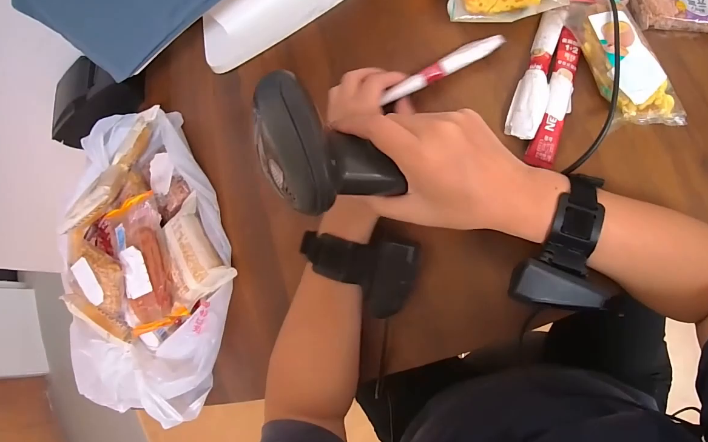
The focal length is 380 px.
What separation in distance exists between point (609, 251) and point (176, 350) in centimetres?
45.4

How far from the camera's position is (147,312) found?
0.391 m

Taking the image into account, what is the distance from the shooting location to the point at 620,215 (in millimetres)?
209

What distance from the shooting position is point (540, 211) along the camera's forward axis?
0.228 metres

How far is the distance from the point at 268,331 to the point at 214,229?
0.136 m

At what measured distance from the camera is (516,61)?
0.311 m

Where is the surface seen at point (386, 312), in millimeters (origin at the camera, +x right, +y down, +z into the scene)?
(28, 82, 330)

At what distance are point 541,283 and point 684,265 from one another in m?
0.112

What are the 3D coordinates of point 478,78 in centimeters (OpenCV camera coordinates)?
(11.8, -13.9, 32.9)

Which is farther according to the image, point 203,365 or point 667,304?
point 203,365

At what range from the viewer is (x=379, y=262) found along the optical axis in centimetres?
31.1

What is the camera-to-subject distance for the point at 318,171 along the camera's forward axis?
223 mm

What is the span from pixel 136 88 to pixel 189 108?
0.453 ft

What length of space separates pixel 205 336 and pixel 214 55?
1.202 ft

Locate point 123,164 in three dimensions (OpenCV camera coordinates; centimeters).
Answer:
(-32.6, -7.3, 44.8)

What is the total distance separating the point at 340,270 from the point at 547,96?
23.6 cm

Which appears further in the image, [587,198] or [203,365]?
[203,365]

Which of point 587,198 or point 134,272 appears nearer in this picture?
point 587,198

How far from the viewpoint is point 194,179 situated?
43.4 centimetres

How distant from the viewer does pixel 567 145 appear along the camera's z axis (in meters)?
0.284

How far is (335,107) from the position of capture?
1.116 ft
